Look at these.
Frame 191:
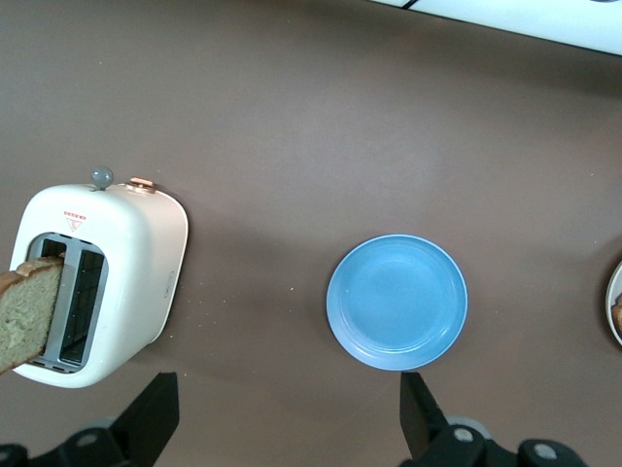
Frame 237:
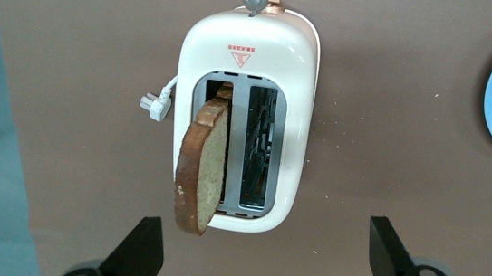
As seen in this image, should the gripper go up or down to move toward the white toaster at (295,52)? up
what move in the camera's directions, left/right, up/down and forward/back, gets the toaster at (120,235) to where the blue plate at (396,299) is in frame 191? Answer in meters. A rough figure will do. 0.32 meters right; 0.09 meters down; 0.16 meters forward
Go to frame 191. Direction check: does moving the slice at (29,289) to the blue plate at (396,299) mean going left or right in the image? right
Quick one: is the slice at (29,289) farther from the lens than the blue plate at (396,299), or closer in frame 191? closer
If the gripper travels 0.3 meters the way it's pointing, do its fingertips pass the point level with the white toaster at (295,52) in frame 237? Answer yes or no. yes
